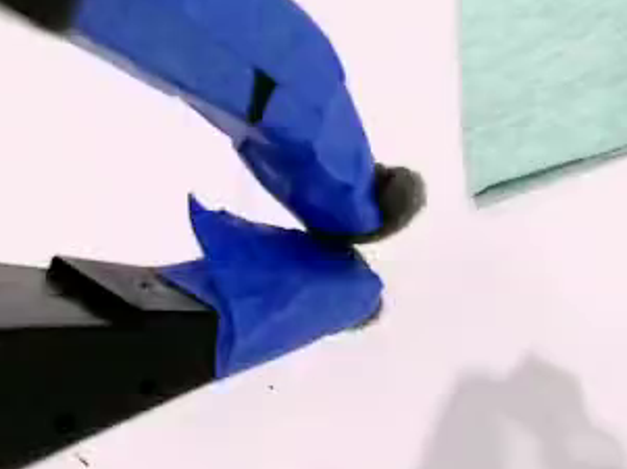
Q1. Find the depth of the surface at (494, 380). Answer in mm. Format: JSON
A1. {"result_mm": 152}

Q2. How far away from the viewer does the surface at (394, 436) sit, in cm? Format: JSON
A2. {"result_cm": 17}

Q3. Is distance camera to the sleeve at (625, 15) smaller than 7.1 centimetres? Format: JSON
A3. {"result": false}

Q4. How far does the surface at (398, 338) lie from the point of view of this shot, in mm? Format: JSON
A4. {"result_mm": 167}

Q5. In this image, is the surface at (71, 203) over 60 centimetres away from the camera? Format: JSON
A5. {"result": false}

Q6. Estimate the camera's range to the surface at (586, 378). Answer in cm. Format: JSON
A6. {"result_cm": 14}

